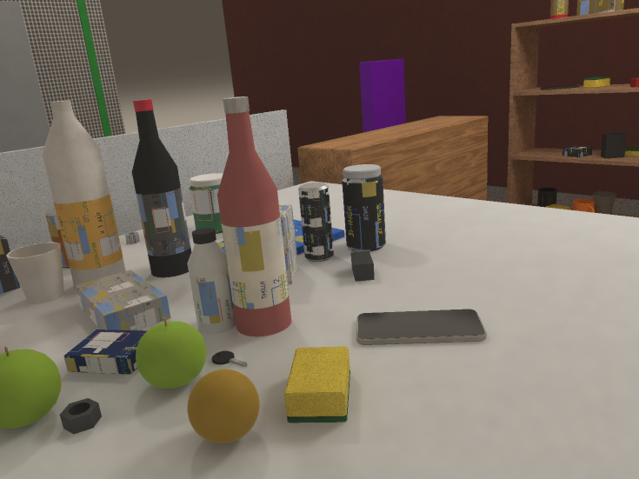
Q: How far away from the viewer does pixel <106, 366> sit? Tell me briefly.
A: In camera coordinates, pixel <106, 366> has a depth of 25.0 inches.
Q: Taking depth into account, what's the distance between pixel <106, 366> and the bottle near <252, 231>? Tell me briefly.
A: The segment joining pixel <106, 366> and the bottle near <252, 231> has a length of 9.3 inches.
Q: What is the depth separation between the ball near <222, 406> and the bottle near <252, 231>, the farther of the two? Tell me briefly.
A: The front-to-back separation from the ball near <222, 406> back to the bottle near <252, 231> is 7.3 inches.
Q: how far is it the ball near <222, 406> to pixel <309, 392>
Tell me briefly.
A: The vector from the ball near <222, 406> to pixel <309, 392> has a length of 3.4 inches.
